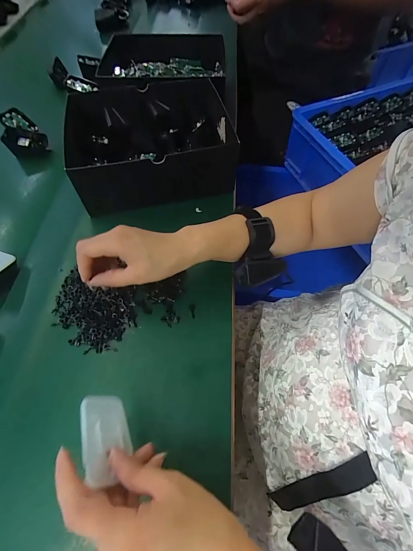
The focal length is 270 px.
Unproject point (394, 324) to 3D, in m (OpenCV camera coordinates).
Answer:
(0.145, 0.038, 0.209)

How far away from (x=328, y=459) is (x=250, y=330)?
22.0cm

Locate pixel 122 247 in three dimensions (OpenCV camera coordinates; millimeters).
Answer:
(-87, -29, 281)

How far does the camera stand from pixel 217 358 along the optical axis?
327mm

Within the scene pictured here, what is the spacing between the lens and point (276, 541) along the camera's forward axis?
32.2 cm

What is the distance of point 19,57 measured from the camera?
2.726 feet

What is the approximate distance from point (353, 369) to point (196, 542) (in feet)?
0.555

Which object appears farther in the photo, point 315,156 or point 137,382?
point 315,156

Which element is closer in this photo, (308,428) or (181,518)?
(181,518)

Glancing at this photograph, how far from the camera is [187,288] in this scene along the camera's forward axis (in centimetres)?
35.8

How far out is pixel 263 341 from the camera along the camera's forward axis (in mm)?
438

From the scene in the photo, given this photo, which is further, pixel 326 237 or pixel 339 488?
pixel 326 237

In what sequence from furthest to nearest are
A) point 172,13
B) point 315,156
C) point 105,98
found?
point 172,13 > point 315,156 > point 105,98

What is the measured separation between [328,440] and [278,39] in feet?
2.733

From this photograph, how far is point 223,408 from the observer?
30.8 centimetres

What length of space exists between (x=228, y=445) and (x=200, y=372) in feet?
0.261

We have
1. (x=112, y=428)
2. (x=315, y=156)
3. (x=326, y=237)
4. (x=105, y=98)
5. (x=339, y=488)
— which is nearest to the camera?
(x=112, y=428)

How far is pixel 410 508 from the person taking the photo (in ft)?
0.575

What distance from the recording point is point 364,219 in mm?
311

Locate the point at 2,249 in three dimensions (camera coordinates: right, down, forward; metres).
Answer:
(-0.298, -0.037, 0.398)

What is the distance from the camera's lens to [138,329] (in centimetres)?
33.5

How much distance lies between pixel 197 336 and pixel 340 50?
73.8cm

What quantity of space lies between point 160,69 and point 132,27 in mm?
612
